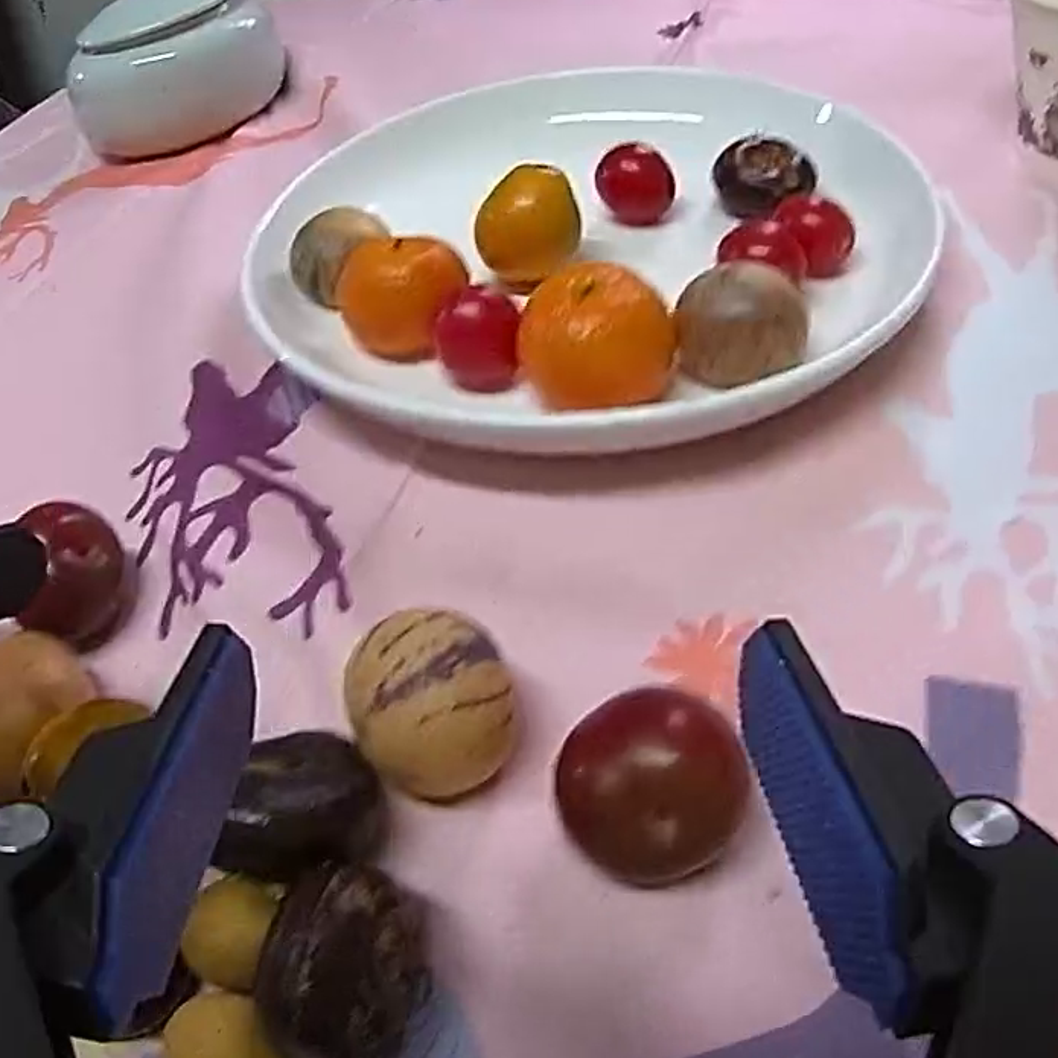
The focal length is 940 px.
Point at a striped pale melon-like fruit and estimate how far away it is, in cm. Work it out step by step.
Position in the image: (425, 682)
Opposite edges: (358, 739), (506, 666)
Size in the image = sqrt((506 - 358)**2 + (739 - 666)**2) = 165 px
Physical size ~ 3.5 cm
Depth = focal length * physical size / size in the image = 940 * 3.5 / 165 = 19.9 cm
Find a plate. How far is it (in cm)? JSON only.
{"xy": [425, 166], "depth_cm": 41.3}
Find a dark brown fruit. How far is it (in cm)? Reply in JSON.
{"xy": [341, 984], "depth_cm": 14.0}
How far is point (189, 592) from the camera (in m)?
0.251
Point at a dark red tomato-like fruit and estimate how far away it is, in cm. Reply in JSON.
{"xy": [653, 778], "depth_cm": 16.4}
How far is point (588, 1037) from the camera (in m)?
0.152
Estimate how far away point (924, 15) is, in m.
0.488
